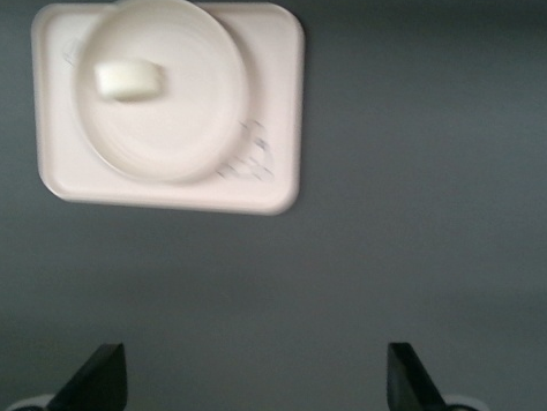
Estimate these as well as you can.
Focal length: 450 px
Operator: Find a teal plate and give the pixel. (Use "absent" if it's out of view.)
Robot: absent
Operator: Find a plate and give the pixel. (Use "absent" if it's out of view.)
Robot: (194,97)
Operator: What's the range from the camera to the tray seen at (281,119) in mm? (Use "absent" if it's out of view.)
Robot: 489 mm
